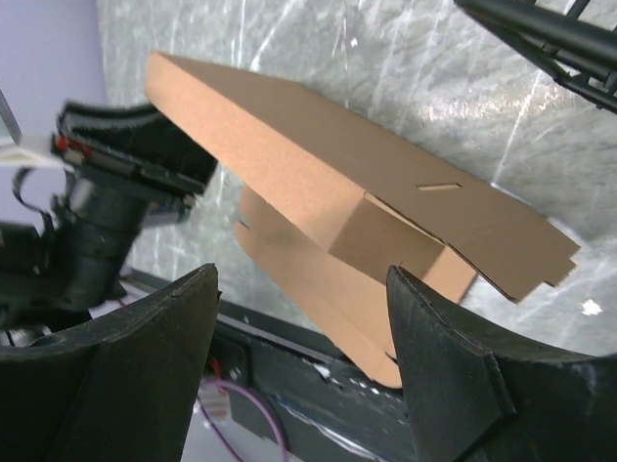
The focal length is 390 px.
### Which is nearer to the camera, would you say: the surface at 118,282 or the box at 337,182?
box at 337,182

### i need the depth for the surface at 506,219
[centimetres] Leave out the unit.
19.6

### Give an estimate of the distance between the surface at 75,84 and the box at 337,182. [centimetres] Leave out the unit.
66.0

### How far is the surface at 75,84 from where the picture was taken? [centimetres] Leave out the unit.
63.8

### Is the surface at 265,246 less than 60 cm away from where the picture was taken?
yes

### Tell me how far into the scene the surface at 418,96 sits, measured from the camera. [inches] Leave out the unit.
10.6

